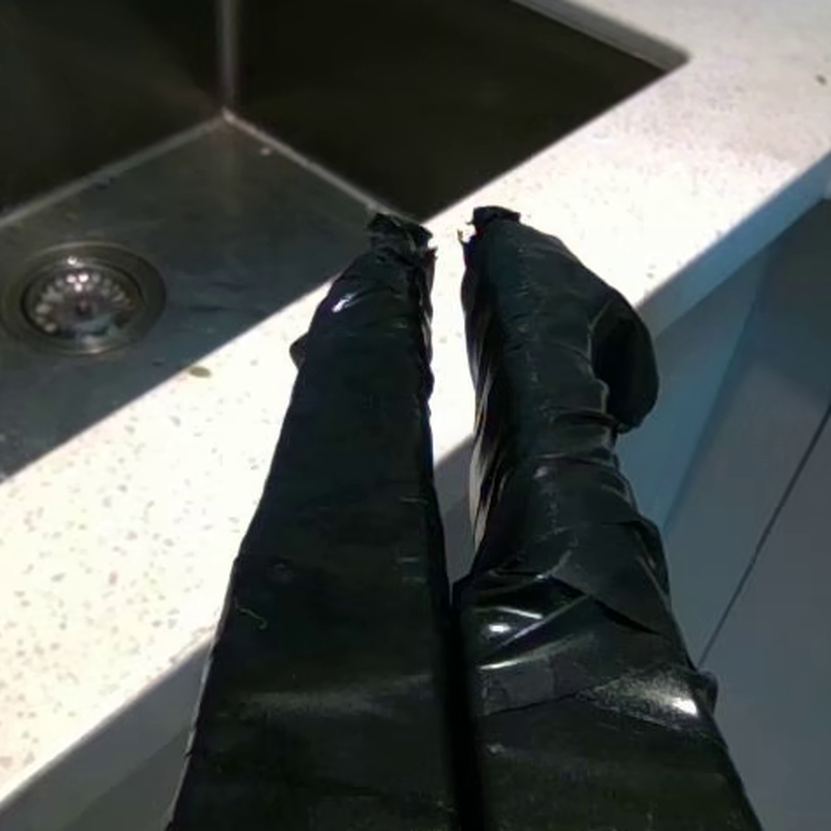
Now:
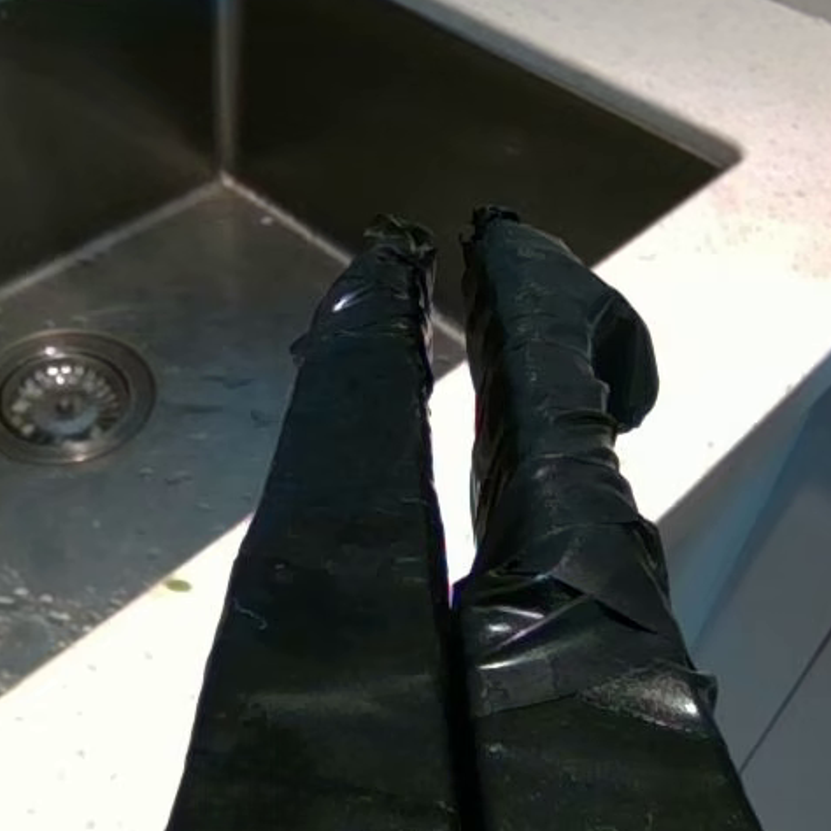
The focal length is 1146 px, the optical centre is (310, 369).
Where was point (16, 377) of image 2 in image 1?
[39, 284]
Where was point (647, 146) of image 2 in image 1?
[603, 53]
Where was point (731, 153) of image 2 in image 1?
[679, 58]
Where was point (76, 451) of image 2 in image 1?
[94, 344]
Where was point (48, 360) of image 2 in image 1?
[68, 269]
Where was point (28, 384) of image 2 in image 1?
[50, 290]
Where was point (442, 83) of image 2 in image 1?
[426, 12]
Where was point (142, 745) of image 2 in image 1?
[172, 482]
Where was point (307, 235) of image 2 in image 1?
[303, 163]
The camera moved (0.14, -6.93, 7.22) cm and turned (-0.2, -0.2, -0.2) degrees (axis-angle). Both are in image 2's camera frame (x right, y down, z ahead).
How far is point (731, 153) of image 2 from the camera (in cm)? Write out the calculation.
In image 1: (679, 58)
Lens distortion: small
With the camera's turn undone = (679, 58) rotated by (0.2, 0.2, 0.2) degrees = (685, 55)
Parallax in y = 55 − 153 = -98 px
Pixels from centre = 55 − 369 = -314 px
Depth = (focal length × move down − pixels from centre × move ahead) ÷ parallax = (1146 × (-6.93) − (-314) × 7.22) ÷ (-98) = (-7941.78 − (-2267.08)) ÷ (-98) = -5674.7 ÷ (-98) = 57.9 cm
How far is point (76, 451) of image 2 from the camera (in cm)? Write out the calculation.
In image 1: (94, 344)
Lens distortion: small
With the camera's turn undone = (94, 344) rotated by (0.2, 0.2, 0.2) degrees = (98, 339)
Parallax in y = 339 − 451 = -112 px
Pixels from centre = 339 − 369 = -30 px
Depth = (focal length × move down − pixels from centre × move ahead) ÷ parallax = (1146 × (-6.93) − (-30) × 7.22) ÷ (-112) = (-7941.78 − (-216.6)) ÷ (-112) = -7725.18 ÷ (-112) = 69.0 cm
